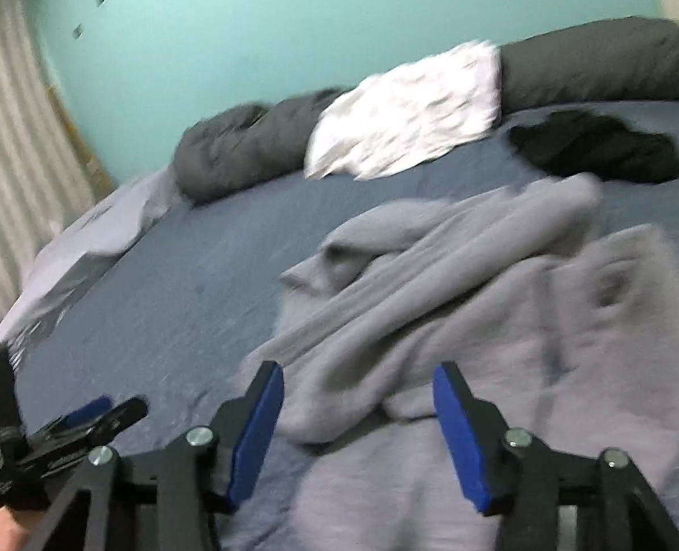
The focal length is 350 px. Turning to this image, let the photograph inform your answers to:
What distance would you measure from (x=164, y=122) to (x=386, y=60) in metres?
0.982

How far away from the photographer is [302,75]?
1027 millimetres

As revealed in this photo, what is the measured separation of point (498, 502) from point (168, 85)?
5.191 ft

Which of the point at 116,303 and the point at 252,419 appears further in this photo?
the point at 116,303

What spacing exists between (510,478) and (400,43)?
112.0 cm

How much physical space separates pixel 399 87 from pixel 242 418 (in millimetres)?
716

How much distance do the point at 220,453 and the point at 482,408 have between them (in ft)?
0.231

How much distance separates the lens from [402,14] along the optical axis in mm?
808

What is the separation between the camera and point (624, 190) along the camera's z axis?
300 millimetres

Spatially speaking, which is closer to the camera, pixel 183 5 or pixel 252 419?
pixel 252 419

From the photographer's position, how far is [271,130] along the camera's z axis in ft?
2.788

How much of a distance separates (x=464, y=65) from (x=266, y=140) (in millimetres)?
526

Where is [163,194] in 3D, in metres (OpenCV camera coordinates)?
(-0.698, -0.321, 1.235)

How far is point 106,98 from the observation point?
4.155 feet

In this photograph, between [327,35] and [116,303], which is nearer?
[116,303]

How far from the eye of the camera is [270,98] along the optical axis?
1100mm

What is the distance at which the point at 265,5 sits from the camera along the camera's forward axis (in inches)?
34.68

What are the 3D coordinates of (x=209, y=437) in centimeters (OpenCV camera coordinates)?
(-3.2, 3.9, 7.5)

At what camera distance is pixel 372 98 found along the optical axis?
67.9 cm

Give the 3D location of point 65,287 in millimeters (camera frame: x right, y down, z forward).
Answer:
(-889, 35, 876)

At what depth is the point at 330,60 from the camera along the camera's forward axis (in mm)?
975

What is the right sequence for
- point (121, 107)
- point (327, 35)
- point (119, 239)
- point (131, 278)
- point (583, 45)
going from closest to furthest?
point (583, 45) < point (131, 278) < point (327, 35) < point (119, 239) < point (121, 107)

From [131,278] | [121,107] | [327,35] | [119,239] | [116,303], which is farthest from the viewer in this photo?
[121,107]
